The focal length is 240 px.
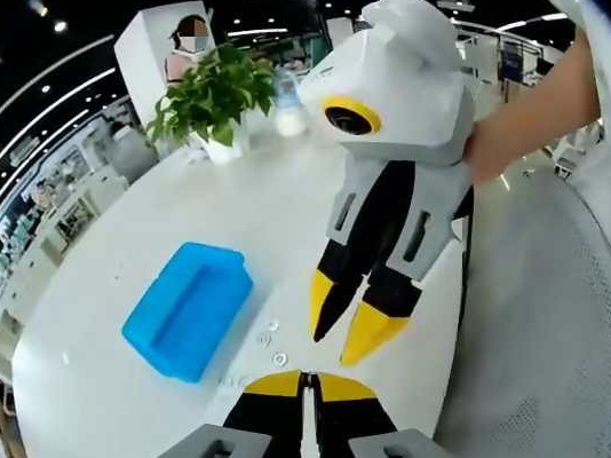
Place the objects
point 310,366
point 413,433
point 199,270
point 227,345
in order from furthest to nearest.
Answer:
point 199,270
point 227,345
point 310,366
point 413,433

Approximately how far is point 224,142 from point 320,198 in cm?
32.7

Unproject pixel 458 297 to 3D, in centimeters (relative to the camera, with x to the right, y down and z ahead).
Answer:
(17.4, 7.4, 22.8)

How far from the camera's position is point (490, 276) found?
23.1 centimetres

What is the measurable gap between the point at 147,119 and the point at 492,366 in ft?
12.550

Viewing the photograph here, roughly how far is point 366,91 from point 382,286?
94 millimetres

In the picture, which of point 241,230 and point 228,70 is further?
point 228,70

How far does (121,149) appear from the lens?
1824mm

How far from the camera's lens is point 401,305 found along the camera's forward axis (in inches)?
4.40

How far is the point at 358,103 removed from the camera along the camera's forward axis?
0.087 meters

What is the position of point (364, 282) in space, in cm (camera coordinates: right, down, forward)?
(7.0, 6.2, 27.5)

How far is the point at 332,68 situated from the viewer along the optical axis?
0.289 ft

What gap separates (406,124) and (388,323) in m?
0.096

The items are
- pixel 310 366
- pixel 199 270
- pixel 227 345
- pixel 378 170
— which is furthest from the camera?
pixel 199 270

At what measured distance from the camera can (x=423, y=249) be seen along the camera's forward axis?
0.353 feet

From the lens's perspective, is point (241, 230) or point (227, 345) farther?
point (241, 230)

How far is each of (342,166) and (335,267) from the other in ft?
1.272

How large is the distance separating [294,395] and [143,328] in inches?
11.08

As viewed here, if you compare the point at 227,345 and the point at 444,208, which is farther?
the point at 227,345

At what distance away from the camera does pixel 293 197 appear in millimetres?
445

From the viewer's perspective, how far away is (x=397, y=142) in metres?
0.102

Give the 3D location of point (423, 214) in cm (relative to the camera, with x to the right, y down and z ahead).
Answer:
(6.0, -0.8, 11.2)

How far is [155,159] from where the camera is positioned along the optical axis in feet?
6.875
